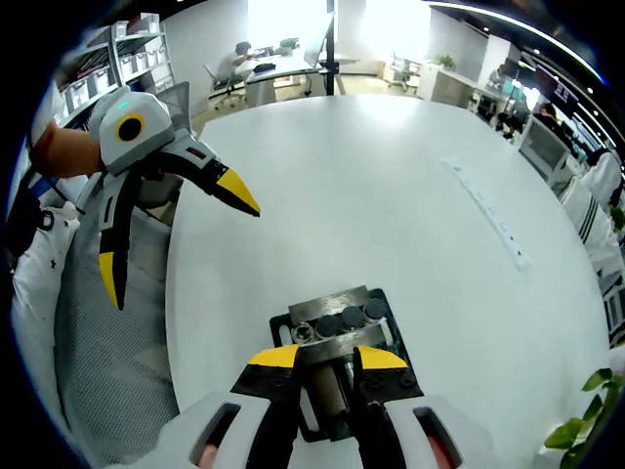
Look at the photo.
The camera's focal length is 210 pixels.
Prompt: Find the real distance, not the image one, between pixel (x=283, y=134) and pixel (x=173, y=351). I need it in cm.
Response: 48

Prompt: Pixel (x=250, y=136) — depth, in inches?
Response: 17

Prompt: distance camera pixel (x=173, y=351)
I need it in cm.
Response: 20

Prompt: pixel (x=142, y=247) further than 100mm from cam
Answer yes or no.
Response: yes

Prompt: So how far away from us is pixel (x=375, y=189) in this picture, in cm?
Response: 33

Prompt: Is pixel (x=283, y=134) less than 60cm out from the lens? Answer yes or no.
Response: yes

